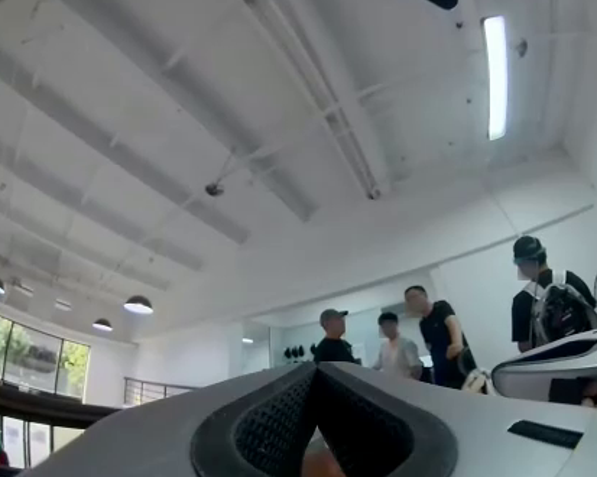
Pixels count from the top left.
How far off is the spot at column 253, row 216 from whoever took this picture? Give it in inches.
139.7 in or so.
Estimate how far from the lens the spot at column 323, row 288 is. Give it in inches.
That's 111.2 in.
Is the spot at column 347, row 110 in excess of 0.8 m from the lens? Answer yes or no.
Yes
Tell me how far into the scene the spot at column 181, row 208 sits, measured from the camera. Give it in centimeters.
I'd estimate 304.9 cm.
